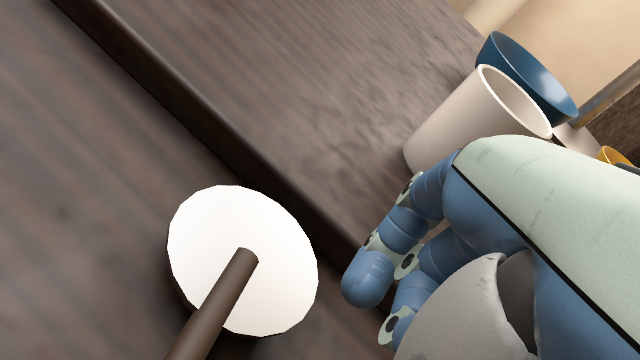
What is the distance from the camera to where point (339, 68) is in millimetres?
476

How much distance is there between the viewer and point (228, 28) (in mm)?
402

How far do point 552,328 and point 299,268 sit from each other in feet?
0.758

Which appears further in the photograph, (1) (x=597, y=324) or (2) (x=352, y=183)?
(2) (x=352, y=183)

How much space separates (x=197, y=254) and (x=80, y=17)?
0.638 feet

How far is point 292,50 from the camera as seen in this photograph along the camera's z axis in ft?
1.452

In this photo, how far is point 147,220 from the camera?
28.0 cm

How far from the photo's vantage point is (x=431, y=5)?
83.8 centimetres

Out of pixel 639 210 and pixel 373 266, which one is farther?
pixel 373 266

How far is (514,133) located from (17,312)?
0.327 m

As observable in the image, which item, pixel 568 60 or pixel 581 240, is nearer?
pixel 581 240

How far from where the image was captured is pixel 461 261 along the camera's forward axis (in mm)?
135

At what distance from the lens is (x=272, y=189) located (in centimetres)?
33.3

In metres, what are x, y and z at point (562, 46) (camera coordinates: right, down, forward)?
(1.406, -0.774, 2.922)

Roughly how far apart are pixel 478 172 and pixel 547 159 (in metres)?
0.014

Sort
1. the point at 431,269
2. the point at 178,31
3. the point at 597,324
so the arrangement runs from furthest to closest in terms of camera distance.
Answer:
the point at 178,31 > the point at 431,269 > the point at 597,324

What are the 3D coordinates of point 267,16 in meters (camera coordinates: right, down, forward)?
(-0.047, -0.148, 0.456)

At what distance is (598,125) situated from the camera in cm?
262.3

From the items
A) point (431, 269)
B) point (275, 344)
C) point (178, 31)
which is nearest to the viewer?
point (431, 269)

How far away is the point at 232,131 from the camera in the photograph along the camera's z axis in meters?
0.327

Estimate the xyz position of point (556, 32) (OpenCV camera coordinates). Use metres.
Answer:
(1.363, -0.850, 2.904)

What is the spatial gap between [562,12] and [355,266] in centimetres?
317.4

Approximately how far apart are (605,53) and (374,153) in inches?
117.40
